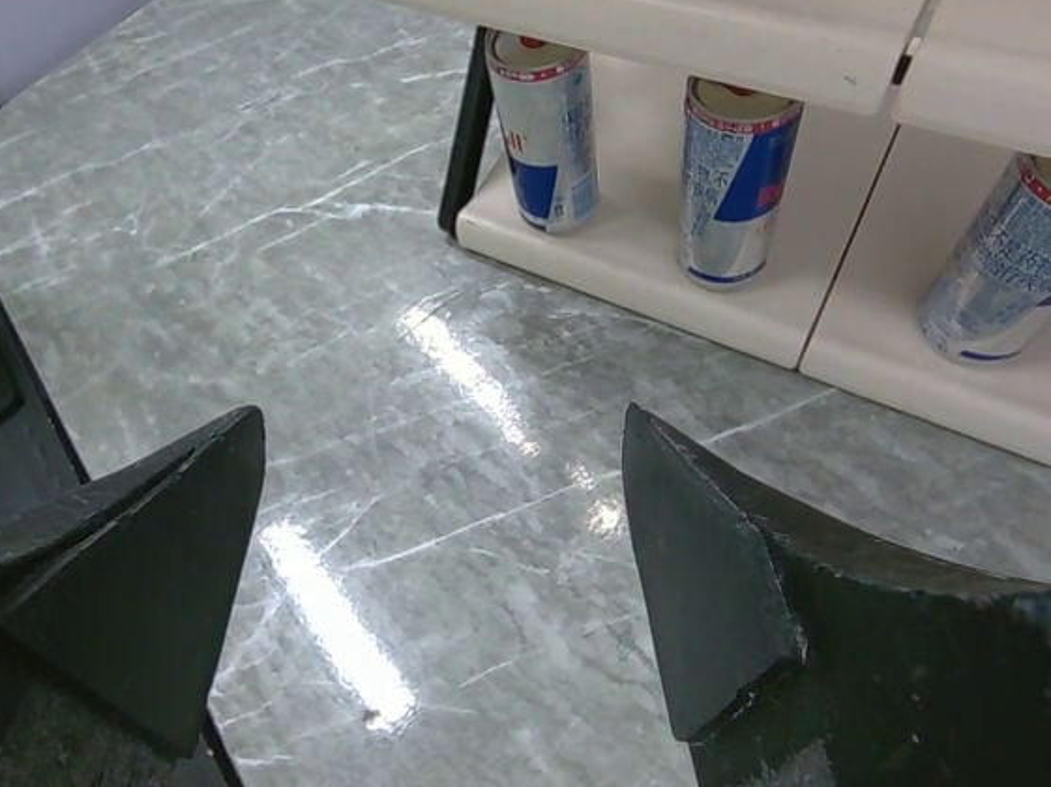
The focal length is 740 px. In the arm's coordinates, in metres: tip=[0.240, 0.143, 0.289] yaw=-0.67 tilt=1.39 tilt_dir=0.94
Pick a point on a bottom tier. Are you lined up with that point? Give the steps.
Bottom tier: pixel (870, 351)
Where the gripper would land if lowered straight down: (577, 621)
Error right in the picture: about 0.169 m
Error up in the picture: about 0.128 m
Picture right, in the arm's axes = (cos(yaw), sin(yaw)) = (cos(-0.67), sin(-0.67)) = (0.784, -0.621)
Picture up, in the arm's axes = (-sin(yaw), cos(yaw)) = (0.621, 0.784)
Move = error right * picture right + error up * picture up = 0.169 * (0.784, -0.621) + 0.128 * (0.621, 0.784) = (0.212, -0.005) m
Target = tip + move = (0.240, 0.143) + (0.212, -0.005) = (0.452, 0.138) m
Distance to move = sqrt(0.212^2 + (-0.005)^2) = 0.212 m
Lined up (within 0.02 m)? 0.212 >= 0.02, so no
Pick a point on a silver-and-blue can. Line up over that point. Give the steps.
Silver-and-blue can: pixel (740, 132)
Where the gripper would land if lowered straight down: (577, 621)
Error right in the picture: about 0.099 m
Error up in the picture: about 0.178 m
Picture right, in the arm's axes = (cos(yaw), sin(yaw)) = (cos(-0.67), sin(-0.67)) = (0.784, -0.621)
Picture up, in the arm's axes = (-sin(yaw), cos(yaw)) = (0.621, 0.784)
Move = error right * picture right + error up * picture up = 0.099 * (0.784, -0.621) + 0.178 * (0.621, 0.784) = (0.188, 0.078) m
Target = tip + move = (0.240, 0.143) + (0.188, 0.078) = (0.428, 0.221) m
Distance to move = sqrt(0.188^2 + 0.078^2) = 0.204 m
Lined up before moving (within 0.02 m)? 0.204 >= 0.02, so no
